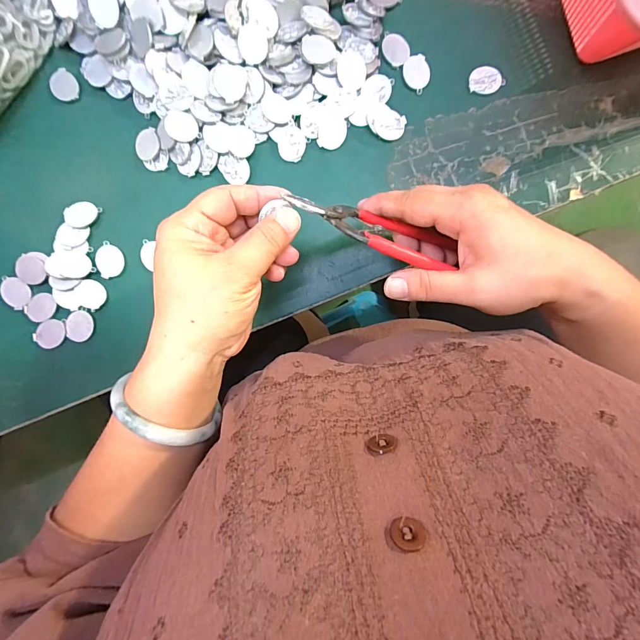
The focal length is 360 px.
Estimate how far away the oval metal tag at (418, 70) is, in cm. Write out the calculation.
Edge pixels: (418, 54), (418, 92)
Real size ≈ 3.0 cm
Apparent size = 92 − 54 = 38 px
Distance from the camera = focal length × real size / apparent size = 360 × 3.0 / 38 = 28.4 cm
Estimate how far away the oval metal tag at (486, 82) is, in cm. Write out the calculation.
Edge pixels: (468, 81), (505, 81)
Real size ≈ 3.0 cm
Apparent size = 505 − 468 = 37 px
Distance from the camera = focal length × real size / apparent size = 360 × 3.0 / 37 = 29.2 cm
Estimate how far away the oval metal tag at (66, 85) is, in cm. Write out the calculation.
Edge pixels: (64, 67), (64, 102)
Real size ≈ 2.8 cm
Apparent size = 102 − 67 = 35 px
Distance from the camera = focal length × real size / apparent size = 360 × 2.8 / 35 = 28.8 cm
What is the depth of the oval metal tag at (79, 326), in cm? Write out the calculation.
Edge pixels: (79, 310), (79, 343)
Real size ≈ 2.7 cm
Apparent size = 343 − 310 = 33 px
Distance from the camera = focal length × real size / apparent size = 360 × 2.7 / 33 = 29.5 cm
